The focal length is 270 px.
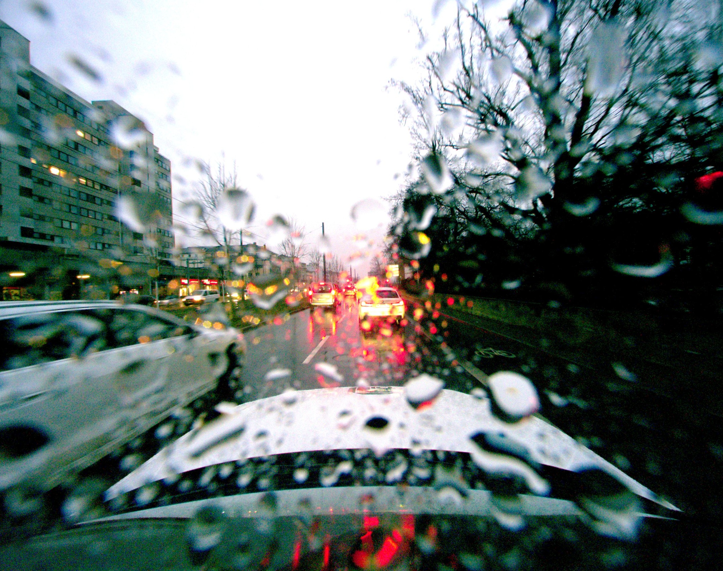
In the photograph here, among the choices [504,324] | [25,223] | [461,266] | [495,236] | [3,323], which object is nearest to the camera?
[3,323]

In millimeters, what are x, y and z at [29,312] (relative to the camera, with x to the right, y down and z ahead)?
(-2357, 195, 1894)

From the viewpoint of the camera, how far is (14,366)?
168cm

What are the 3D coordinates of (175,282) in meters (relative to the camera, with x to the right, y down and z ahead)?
(-37.70, -0.27, 53.29)

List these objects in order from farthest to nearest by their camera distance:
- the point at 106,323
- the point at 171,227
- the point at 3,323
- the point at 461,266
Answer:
the point at 171,227 > the point at 461,266 > the point at 106,323 > the point at 3,323

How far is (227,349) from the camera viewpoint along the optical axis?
3.95 meters

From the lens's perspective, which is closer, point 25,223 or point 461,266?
point 461,266

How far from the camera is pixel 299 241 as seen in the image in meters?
22.1

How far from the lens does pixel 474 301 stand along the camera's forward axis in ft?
39.4

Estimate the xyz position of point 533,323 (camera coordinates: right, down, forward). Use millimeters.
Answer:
(4771, 1114, 7727)

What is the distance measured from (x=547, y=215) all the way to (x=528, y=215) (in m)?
1.94

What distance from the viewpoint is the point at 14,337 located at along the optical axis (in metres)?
1.77

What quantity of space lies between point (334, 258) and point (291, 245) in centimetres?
2040

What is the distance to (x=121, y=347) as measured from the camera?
243cm

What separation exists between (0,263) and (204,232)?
31167 mm

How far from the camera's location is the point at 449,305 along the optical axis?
52.0 ft

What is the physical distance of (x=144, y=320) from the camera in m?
2.82

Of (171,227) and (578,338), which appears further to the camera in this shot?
(171,227)

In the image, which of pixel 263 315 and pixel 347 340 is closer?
pixel 347 340

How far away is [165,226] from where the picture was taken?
66.6 m

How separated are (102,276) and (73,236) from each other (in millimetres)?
14738

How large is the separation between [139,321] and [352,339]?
7629mm

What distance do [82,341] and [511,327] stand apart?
9.70 meters
